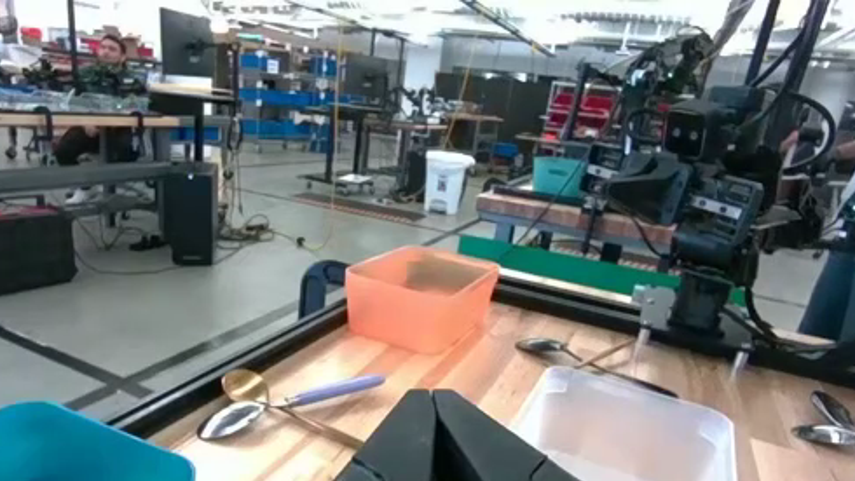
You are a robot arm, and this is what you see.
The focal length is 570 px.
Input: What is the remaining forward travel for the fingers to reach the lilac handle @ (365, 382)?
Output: Roughly 350 millimeters.
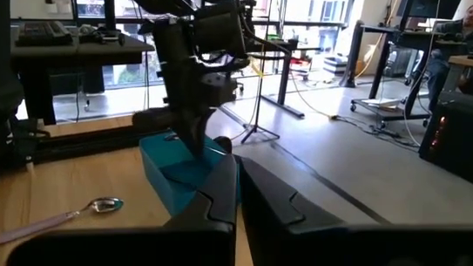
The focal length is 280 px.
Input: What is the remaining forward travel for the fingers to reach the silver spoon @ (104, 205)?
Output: Roughly 271 millimeters.
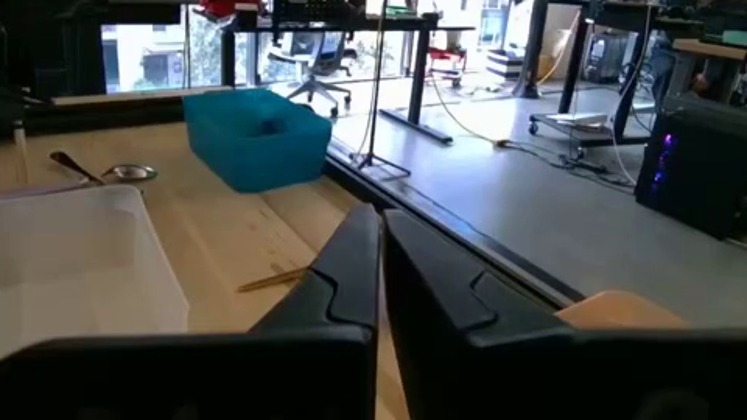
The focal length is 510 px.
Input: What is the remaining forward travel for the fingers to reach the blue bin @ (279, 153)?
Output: Roughly 414 millimeters.
